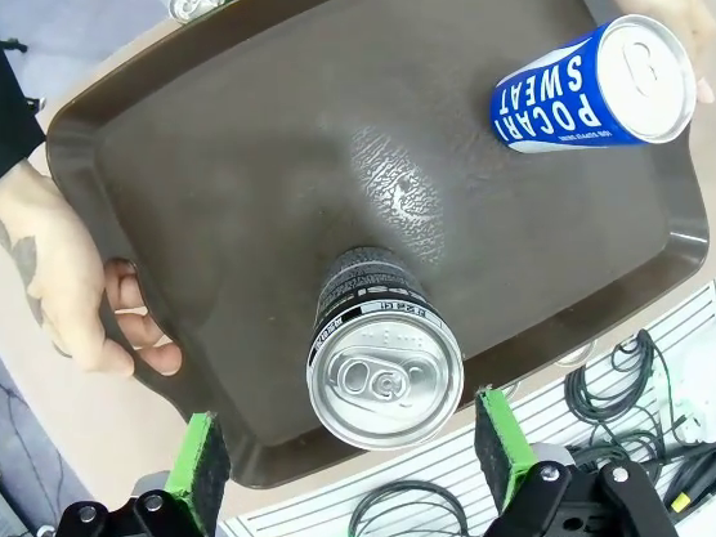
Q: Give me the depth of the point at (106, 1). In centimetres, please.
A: Somewhere near 120.5 centimetres.
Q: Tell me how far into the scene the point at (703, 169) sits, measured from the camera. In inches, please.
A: Approximately 19.4 inches.
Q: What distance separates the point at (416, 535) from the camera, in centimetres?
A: It's 74.7 centimetres away.
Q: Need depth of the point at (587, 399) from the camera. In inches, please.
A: About 27.5 inches from the camera.
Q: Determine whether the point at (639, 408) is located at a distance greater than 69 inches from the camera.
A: nope
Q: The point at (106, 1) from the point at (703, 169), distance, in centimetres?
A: Somewhere around 165.0 centimetres.
